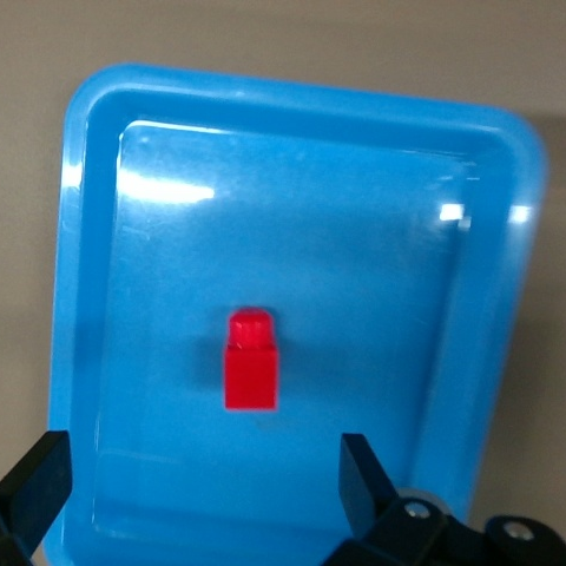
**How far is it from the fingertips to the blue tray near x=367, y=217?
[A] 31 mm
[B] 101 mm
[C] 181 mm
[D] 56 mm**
C

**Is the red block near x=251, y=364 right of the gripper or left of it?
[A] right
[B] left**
A

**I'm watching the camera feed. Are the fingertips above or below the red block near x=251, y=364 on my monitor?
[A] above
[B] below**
B

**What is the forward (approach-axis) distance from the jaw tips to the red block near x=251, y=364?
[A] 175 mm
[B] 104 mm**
B

